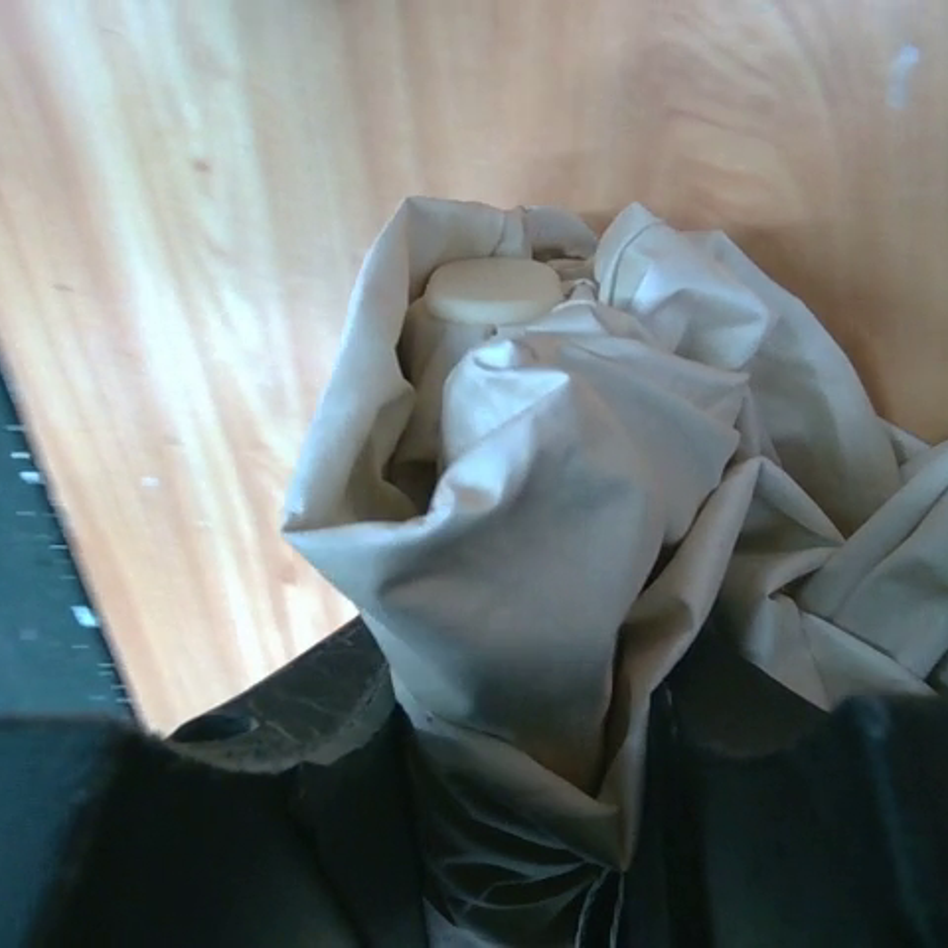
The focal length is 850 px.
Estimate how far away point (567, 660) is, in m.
0.08
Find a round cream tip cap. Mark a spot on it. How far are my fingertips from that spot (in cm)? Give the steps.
Where the fingertips would meet: pixel (494, 572), depth ~ 14.9 cm
Round cream tip cap: pixel (492, 291), depth ~ 9.6 cm
Forward = object depth - fingertip depth = 9.6 - 14.9 = -5.3 cm
Right of the fingertips ~ 0.2 cm
Down from the fingertips ~ -3.8 cm
Straight-line distance = sqrt(forward**2 + right**2 + down**2) = sqrt((-5.3)**2 + 0.2**2 + (-3.8)**2) = 6.5 cm
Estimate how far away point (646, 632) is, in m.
0.09
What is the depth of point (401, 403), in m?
0.09
